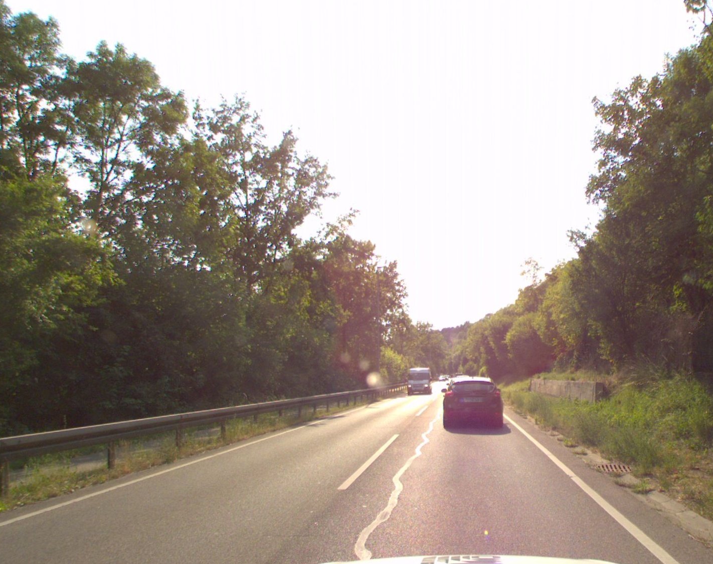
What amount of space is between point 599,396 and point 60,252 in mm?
15075

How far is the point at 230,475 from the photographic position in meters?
7.68

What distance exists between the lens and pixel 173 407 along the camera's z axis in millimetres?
17247

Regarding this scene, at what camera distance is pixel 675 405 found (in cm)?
930

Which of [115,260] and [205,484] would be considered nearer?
[205,484]

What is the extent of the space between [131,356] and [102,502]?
33.0 ft

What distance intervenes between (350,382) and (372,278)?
11.0 meters

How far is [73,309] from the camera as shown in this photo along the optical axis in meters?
12.6

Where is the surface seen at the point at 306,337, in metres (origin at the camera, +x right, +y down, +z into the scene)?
(-2.58, 3.17, 28.58)

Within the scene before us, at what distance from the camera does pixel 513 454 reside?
27.4 feet

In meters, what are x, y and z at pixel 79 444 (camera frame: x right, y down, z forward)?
(-4.16, 2.53, 8.21)

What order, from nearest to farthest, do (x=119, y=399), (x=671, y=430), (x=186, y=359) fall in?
(x=671, y=430) → (x=119, y=399) → (x=186, y=359)

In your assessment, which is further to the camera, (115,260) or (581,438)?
(115,260)

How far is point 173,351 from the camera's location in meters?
17.8

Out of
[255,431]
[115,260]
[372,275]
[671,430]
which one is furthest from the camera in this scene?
[372,275]

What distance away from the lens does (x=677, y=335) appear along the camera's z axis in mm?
10413

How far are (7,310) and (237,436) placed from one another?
5.10m

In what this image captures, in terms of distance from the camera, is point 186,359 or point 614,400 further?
point 186,359

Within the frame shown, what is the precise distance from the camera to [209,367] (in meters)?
21.0

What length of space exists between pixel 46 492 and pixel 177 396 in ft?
36.8

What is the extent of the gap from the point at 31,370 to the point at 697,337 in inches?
620

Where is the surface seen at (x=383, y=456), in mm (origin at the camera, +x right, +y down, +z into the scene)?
(526, 3215, 8868)

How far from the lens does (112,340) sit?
686 inches
